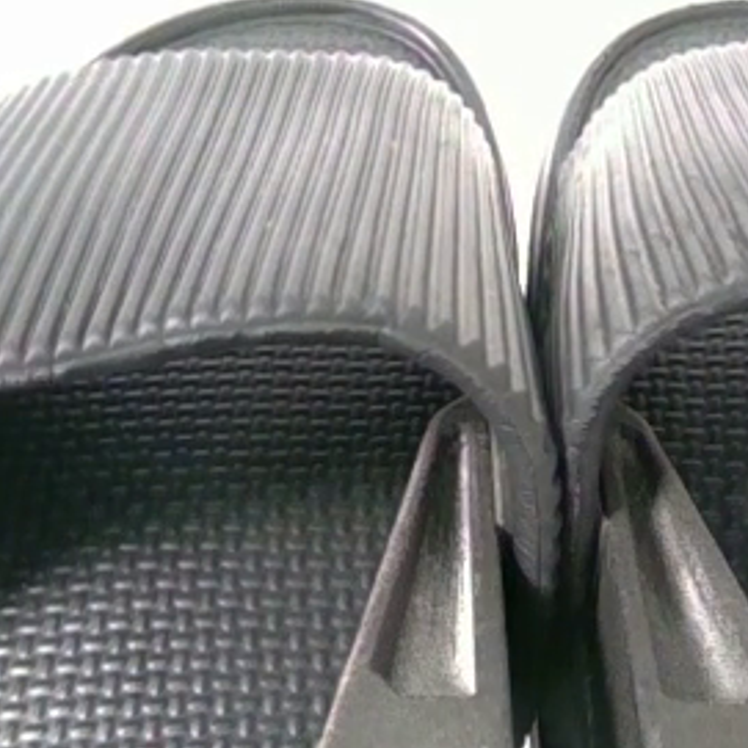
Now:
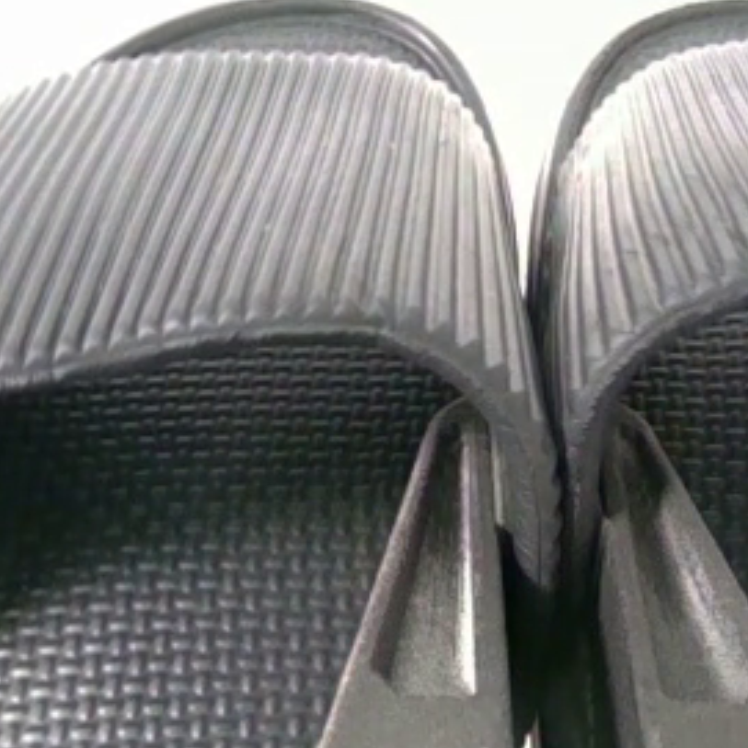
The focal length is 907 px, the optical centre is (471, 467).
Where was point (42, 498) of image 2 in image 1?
moved
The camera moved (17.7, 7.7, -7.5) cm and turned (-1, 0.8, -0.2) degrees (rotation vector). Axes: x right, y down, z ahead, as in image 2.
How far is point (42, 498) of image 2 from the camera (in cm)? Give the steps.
Match in image 1: it moved, so can't triangulate
Depth by eye ≈ 14.5 cm
